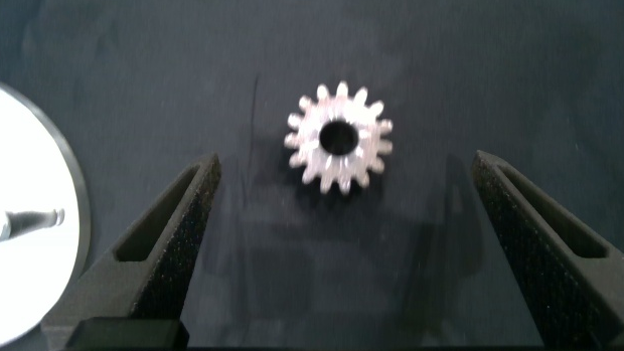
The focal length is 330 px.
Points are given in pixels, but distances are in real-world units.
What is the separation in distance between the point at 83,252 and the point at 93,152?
4.9cm

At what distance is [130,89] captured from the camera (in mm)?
153

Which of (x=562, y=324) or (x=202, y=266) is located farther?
(x=202, y=266)

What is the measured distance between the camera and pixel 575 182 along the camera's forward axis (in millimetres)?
149

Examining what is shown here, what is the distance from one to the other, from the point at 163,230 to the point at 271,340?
0.104 m

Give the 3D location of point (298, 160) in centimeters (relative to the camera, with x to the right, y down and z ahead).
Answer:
(-0.5, -0.6, 13.2)

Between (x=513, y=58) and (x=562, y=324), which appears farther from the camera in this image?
(x=513, y=58)

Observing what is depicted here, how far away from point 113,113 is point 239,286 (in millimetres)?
103

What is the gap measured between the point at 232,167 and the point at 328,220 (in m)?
0.052

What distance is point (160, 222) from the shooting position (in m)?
0.092

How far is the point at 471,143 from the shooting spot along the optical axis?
0.149m

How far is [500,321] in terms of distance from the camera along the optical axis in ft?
0.519

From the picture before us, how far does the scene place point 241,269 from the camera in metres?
0.161

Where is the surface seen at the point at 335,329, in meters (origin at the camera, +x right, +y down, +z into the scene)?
(0.012, 0.077, 0.162)

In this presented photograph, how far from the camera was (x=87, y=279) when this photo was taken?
0.073m

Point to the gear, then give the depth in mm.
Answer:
(338,138), 139 mm

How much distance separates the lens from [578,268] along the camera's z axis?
0.073 metres
